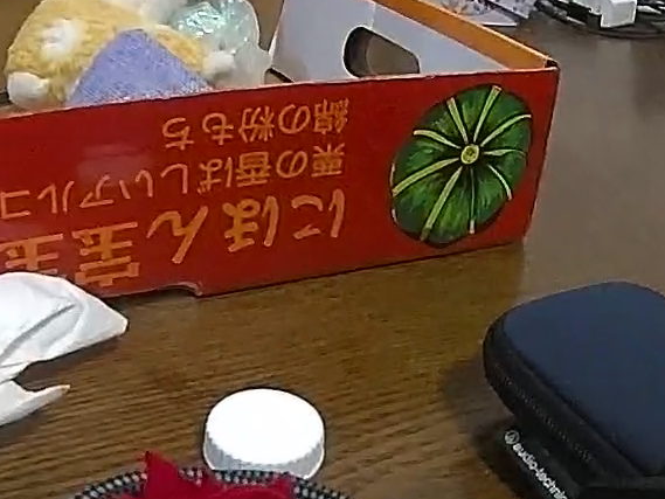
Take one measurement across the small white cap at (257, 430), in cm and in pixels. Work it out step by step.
Actual size ≈ 2.9 cm
Endpoints: (206, 426), (323, 436)
Size in pixels = sqrt((323 - 206)^2 + (436 - 426)^2) = 117 px
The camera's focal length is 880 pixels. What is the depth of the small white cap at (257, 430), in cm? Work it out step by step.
Depth = focal length * actual size / size in pixels = 880 * 2.9 / 117 = 21.8 cm
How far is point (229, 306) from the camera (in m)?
0.277
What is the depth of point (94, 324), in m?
0.242
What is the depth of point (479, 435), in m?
0.227
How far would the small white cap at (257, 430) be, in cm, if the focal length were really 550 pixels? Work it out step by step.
Depth = focal length * actual size / size in pixels = 550 * 2.9 / 117 = 13.6 cm
